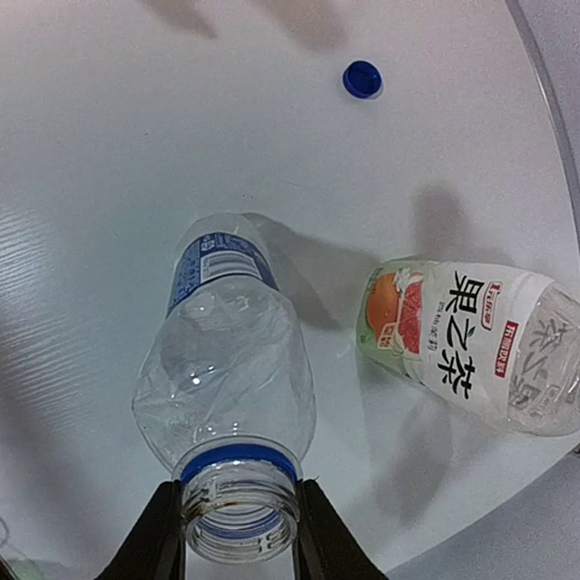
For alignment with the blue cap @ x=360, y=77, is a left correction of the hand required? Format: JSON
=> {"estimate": false}
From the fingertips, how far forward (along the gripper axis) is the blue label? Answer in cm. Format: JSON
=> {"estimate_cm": 11.7}
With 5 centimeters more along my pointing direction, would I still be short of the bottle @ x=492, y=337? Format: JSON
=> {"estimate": true}
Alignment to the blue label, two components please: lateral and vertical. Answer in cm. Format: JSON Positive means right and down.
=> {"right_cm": -0.9, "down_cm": -2.0}
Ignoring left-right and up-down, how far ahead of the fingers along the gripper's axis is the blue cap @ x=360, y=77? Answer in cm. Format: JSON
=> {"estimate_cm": 27.4}
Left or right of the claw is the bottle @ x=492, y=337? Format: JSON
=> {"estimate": "right"}
